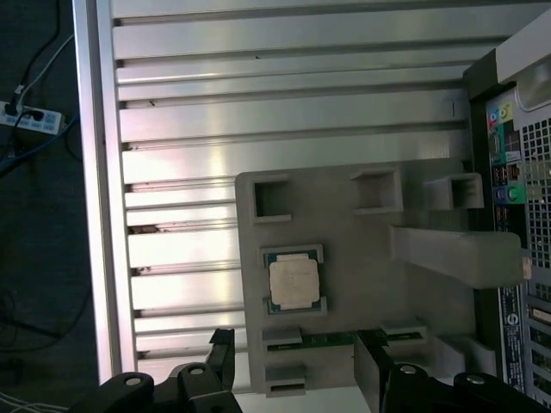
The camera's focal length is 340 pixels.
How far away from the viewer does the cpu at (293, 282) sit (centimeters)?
30.1 cm
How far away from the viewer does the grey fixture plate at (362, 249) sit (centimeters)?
31.8 cm
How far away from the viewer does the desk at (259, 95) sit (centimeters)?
32.2 cm
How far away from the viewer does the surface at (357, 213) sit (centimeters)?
31.4 cm
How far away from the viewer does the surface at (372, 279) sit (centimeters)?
31.8 cm
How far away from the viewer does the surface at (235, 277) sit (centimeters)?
32.0 cm
